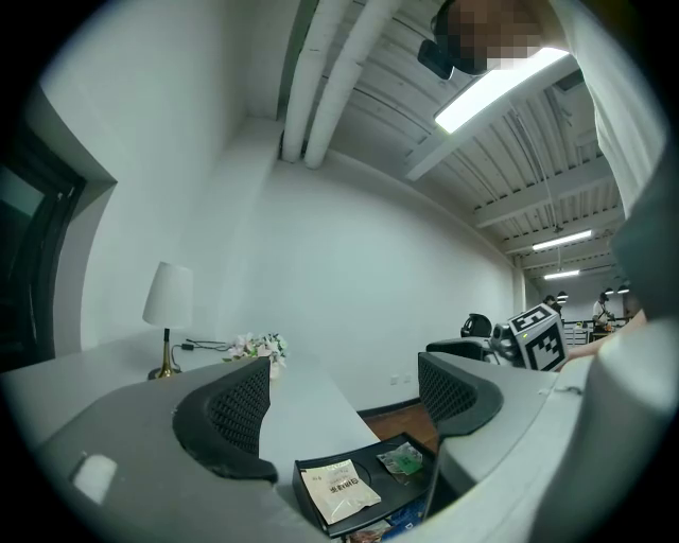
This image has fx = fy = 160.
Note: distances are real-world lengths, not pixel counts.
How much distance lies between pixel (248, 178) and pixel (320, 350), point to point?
roughly 139.4 cm
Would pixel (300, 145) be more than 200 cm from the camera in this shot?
no
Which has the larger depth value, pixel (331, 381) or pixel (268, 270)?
pixel (268, 270)
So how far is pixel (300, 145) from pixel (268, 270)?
roughly 111.9 cm
